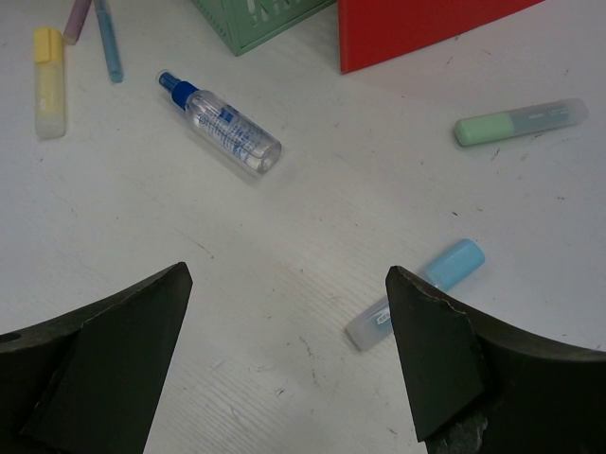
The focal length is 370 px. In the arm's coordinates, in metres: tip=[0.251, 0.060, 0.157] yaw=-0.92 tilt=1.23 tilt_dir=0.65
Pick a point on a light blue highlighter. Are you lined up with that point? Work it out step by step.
Light blue highlighter: at (456, 264)
Where the gripper would land if lowered vertically: (295, 316)
Error right in the image ≈ 0.121 m
Error up in the image ≈ 0.036 m
Image right, in the arm's axes = (cos(yaw), sin(yaw)) = (cos(-0.92), sin(-0.92)) = (0.606, -0.796)
Image up, in the arm's axes = (-sin(yaw), cos(yaw)) = (0.796, 0.606)
Move = error right · image right + error up · image up = 0.121 · (0.606, -0.796) + 0.036 · (0.796, 0.606) = (0.102, -0.074) m
Goal = tip + move = (0.251, 0.060) + (0.102, -0.074) = (0.353, -0.014) m
Length of the move = √(0.102² + (-0.074)²) = 0.126 m
Lined up (within 0.02 m)? 0.126 ≥ 0.02, so no
